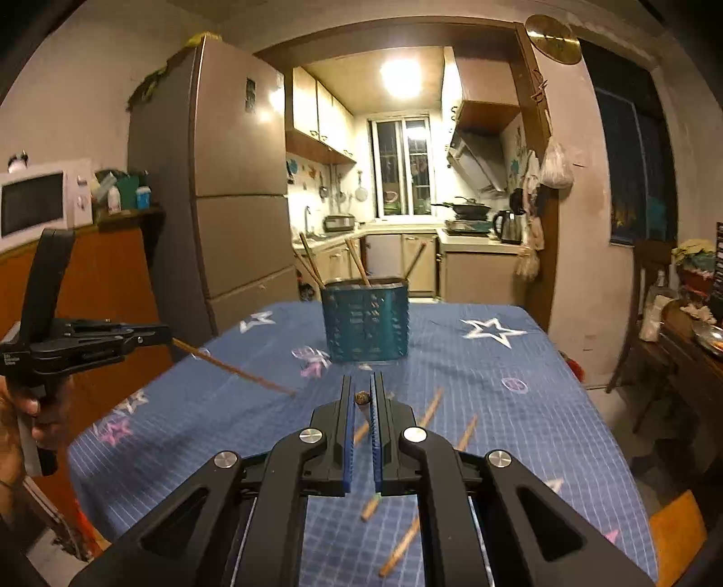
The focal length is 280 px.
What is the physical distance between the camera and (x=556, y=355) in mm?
427

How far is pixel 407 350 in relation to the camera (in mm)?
497

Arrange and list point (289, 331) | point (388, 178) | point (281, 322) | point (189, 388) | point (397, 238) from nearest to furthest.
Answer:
point (189, 388), point (289, 331), point (281, 322), point (397, 238), point (388, 178)

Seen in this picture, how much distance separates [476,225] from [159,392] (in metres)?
2.080

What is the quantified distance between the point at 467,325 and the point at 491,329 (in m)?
0.056

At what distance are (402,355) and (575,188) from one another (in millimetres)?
1262

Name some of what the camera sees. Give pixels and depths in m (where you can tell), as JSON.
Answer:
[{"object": "white microwave", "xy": [41, 203]}, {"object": "tall brown refrigerator", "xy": [235, 181], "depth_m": 0.882}]

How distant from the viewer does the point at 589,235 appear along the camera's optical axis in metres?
1.003

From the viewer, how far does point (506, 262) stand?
1.422 m

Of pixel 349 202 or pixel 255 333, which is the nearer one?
pixel 255 333

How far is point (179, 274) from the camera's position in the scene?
0.860 m

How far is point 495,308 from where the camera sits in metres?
0.689

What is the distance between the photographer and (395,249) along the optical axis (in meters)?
2.984

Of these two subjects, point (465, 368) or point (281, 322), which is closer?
point (465, 368)

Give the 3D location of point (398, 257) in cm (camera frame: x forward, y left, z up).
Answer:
(300.0, -41.4, 55.5)

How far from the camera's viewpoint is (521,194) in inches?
45.76

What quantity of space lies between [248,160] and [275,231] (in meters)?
0.345

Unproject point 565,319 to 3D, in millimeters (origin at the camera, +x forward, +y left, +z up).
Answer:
(1165, -1067, -58)
